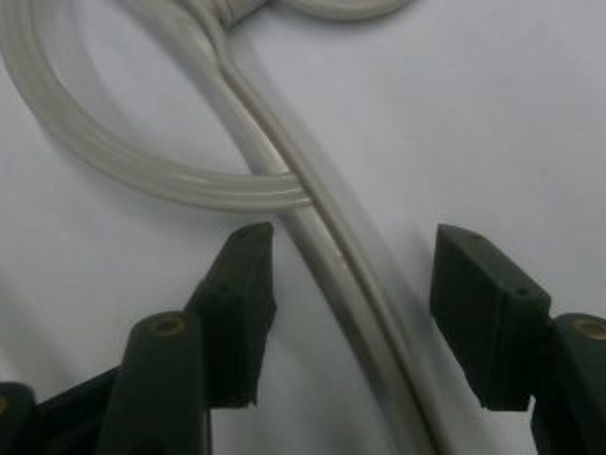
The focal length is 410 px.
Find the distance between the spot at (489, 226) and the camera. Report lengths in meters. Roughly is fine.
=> In this image, the depth of the spot at (489, 226) is roughly 0.11 m.
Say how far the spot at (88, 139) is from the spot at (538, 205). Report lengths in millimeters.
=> The actual distance between the spot at (88, 139) and the spot at (538, 205) is close to 126 mm.
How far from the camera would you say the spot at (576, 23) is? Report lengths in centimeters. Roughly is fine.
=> Seen from the camera, the spot at (576, 23) lies at a depth of 13 cm.
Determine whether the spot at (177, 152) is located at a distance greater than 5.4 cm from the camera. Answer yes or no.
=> yes
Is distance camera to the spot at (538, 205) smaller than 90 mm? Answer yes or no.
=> no
